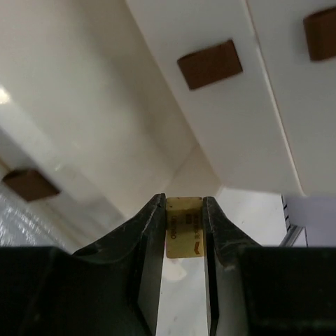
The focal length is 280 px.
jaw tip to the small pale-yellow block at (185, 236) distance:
0.019 m
